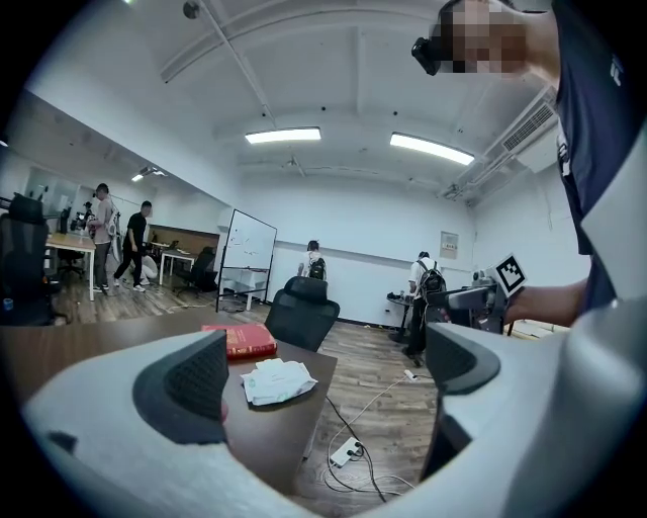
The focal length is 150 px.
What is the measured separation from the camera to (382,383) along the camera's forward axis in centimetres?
130.7

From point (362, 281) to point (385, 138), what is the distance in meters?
2.740

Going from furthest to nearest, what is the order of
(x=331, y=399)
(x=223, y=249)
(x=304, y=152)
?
(x=304, y=152)
(x=223, y=249)
(x=331, y=399)

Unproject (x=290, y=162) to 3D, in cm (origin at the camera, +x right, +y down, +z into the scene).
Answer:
(-76.6, -188.7, 273.5)

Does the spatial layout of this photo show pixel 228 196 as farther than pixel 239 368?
Yes

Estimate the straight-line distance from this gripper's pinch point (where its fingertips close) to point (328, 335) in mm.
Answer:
2642

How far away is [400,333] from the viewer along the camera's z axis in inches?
102.52

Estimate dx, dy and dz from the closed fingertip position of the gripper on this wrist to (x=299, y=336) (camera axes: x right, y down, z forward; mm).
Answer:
(-201, 475, 826)

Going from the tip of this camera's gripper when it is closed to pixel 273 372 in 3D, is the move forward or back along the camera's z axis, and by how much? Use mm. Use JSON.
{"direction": "forward", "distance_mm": 274}

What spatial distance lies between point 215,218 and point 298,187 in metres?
2.433

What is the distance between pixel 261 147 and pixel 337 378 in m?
4.310

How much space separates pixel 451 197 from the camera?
9.387ft

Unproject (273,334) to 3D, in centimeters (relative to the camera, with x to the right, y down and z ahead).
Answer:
(-38.5, 54.1, 96.2)

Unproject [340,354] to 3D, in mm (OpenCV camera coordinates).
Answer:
(152, 1332, 1869)

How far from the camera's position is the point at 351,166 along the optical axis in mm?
2904

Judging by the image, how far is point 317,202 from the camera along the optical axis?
10.797 feet

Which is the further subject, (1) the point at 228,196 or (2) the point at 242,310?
(1) the point at 228,196

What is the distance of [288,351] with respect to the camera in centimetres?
57.4

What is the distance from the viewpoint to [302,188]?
336.3cm

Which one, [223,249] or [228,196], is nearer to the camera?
[223,249]

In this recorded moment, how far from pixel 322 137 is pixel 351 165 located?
2.714 ft

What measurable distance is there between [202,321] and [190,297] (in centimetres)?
287.3

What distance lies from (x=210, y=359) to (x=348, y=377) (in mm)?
1838

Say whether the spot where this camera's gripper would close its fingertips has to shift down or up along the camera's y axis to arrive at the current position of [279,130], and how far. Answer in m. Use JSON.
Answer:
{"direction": "up", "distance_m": 1.903}

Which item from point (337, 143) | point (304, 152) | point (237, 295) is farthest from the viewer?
point (237, 295)

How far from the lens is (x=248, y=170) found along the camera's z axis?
3.451 m

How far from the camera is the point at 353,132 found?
2.160 m
